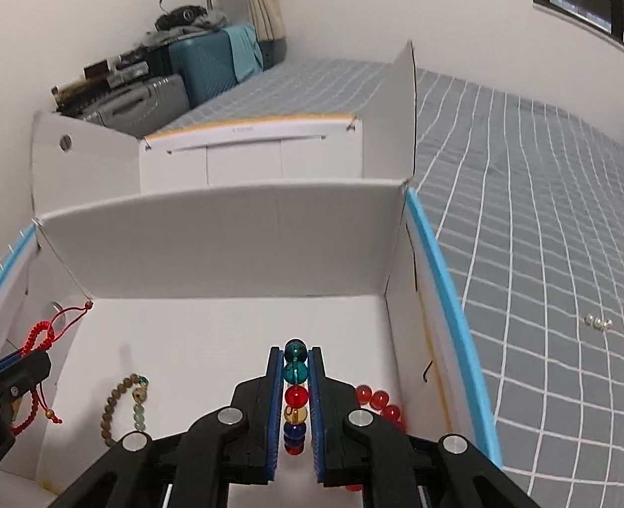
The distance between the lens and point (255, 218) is 22.2 centimeters.
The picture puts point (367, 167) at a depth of 38.3 centimeters.
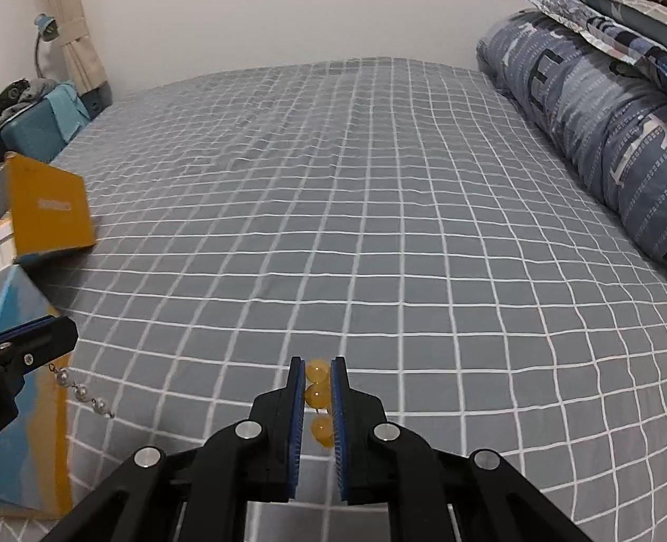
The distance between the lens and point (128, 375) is 25.2 centimeters.
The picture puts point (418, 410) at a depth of 22.8 centimeters.
